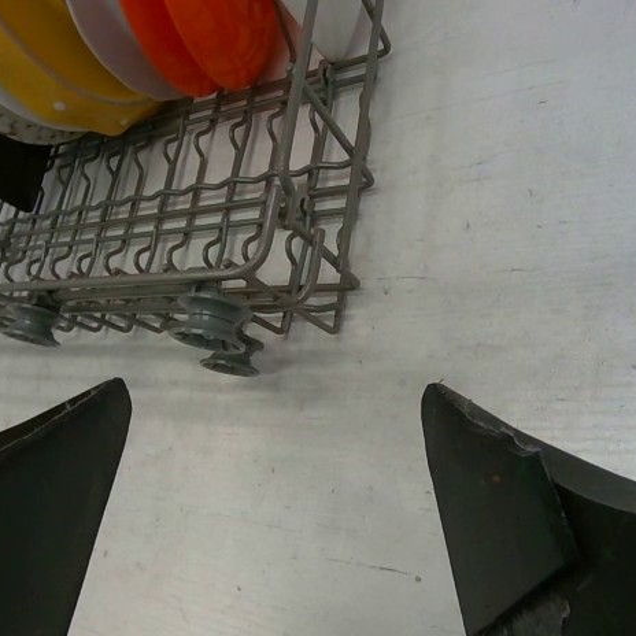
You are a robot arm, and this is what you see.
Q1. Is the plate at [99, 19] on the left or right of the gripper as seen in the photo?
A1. left

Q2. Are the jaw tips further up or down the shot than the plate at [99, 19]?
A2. down

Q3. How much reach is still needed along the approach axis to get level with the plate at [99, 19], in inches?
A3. 9.5

